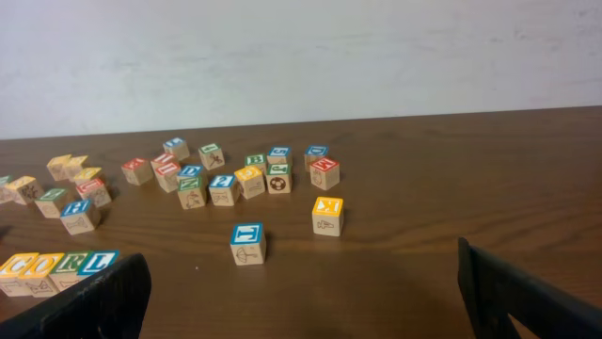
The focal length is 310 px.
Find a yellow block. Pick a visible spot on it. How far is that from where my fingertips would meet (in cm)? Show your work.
Where the fingertips would meet: at (297, 280), depth ≈ 9.5 cm
Yellow block: at (329, 205), depth ≈ 33.6 cm
Forward = object depth − fingertip depth = 33.6 − 9.5 = 24.1 cm
Right of the fingertips ≈ 3.5 cm
Down from the fingertips ≈ 0.6 cm
Total distance = √(forward² + right² + down²) = √(24.1² + 3.5² + 0.6²) = 24.4 cm
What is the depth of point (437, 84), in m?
0.56
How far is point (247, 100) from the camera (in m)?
0.61
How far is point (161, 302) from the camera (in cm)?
28.6
